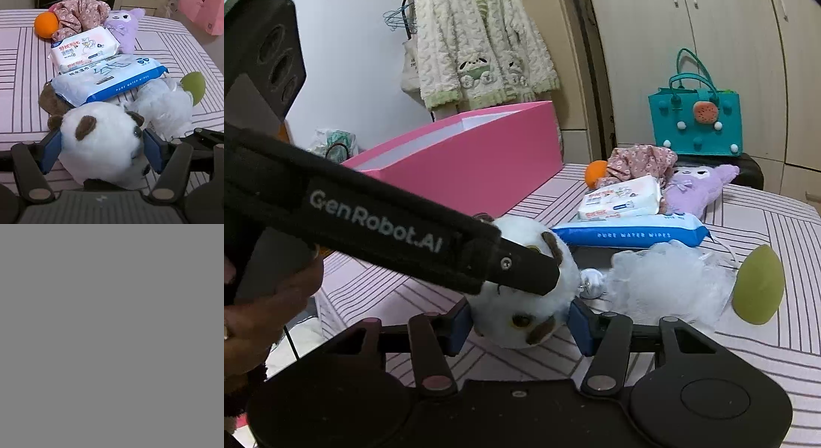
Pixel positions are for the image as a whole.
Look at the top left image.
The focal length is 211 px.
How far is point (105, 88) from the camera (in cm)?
20.2
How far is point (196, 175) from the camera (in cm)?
20.0
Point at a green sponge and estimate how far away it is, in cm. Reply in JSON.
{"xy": [194, 85], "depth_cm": 25.1}
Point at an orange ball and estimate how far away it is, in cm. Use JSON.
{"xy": [46, 24], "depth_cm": 28.8}
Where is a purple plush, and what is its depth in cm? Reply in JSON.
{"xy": [126, 28], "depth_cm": 31.6}
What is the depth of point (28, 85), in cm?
24.7
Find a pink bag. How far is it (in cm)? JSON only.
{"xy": [205, 0], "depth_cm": 87.0}
